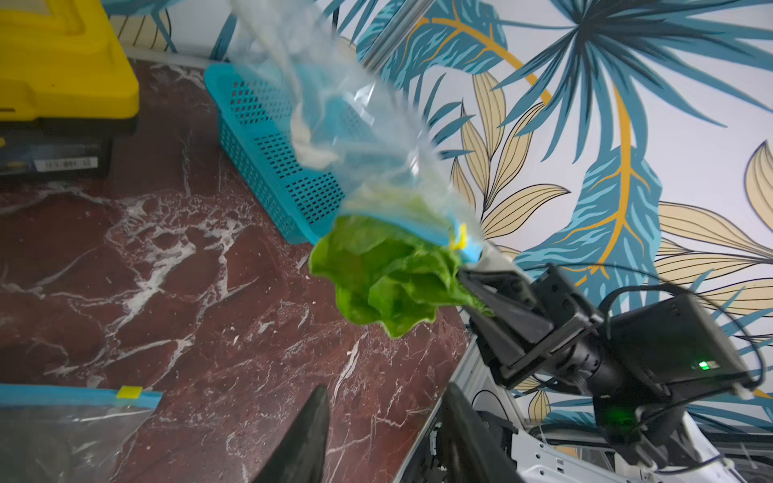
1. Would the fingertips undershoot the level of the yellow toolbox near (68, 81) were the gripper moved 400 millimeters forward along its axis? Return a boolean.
false
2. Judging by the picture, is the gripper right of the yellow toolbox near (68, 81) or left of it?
right
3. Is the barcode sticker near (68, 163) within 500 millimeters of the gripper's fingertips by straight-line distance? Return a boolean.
true
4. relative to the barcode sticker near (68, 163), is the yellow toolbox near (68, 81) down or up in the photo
up
